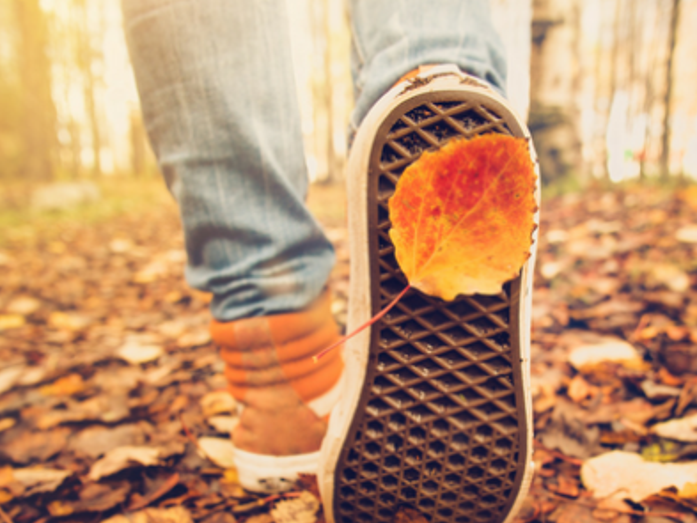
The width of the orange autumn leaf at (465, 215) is 7.4 cm.
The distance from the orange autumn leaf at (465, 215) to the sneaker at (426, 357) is 7.7 cm.
